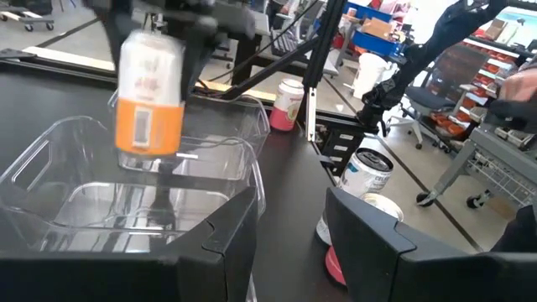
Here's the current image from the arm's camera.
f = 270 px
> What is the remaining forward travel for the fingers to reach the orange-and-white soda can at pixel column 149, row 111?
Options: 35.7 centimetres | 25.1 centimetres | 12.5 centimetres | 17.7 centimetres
17.7 centimetres
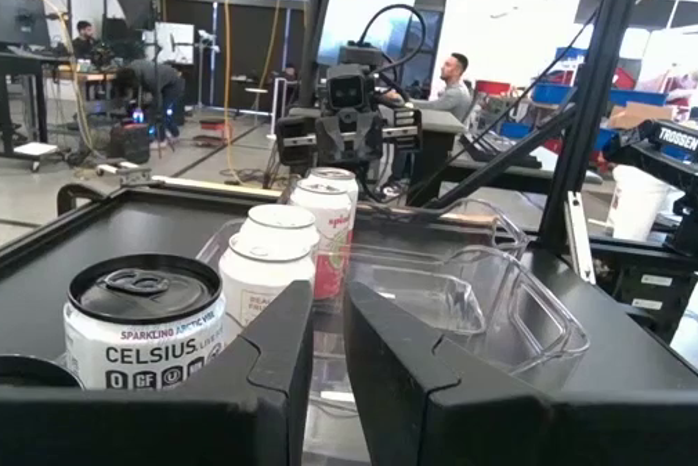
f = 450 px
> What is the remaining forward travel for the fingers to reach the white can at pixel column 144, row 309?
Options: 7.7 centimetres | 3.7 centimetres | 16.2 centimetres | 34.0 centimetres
3.7 centimetres
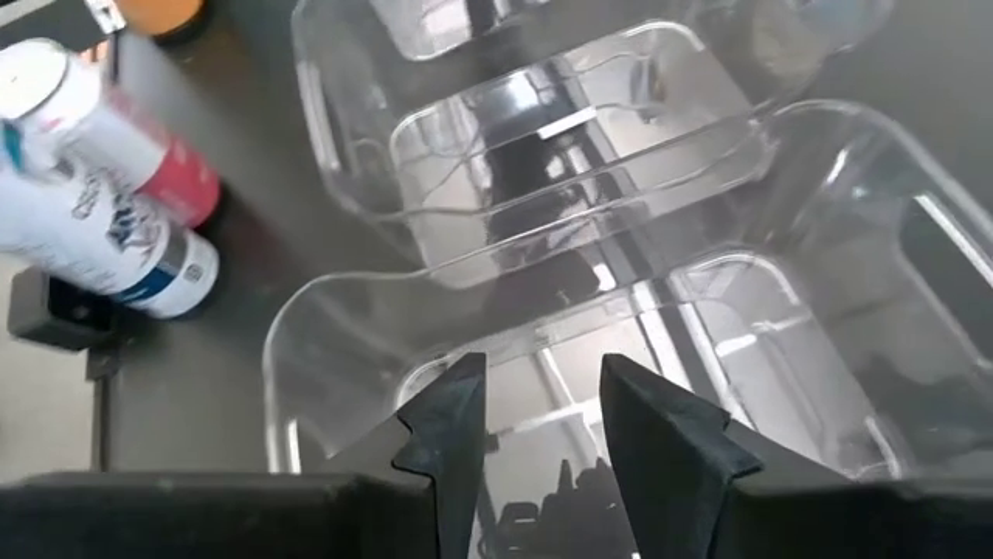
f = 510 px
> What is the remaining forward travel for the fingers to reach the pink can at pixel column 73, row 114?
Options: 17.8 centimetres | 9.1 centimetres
17.8 centimetres
